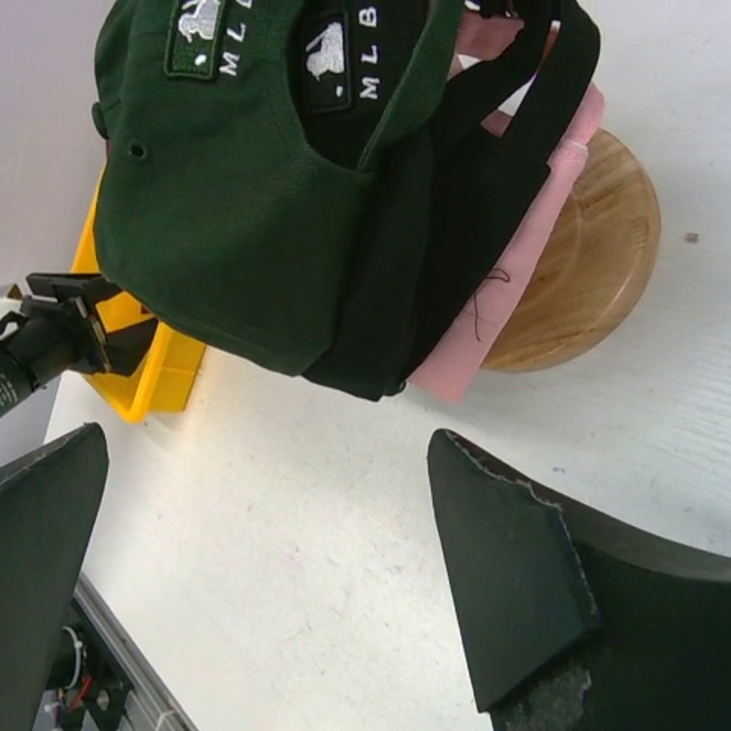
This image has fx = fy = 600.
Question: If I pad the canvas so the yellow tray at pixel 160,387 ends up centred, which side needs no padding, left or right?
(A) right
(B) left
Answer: A

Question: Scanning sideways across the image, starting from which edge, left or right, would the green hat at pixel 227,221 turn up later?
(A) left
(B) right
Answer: B

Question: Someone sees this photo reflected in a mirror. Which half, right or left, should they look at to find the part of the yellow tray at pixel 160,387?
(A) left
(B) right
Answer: B

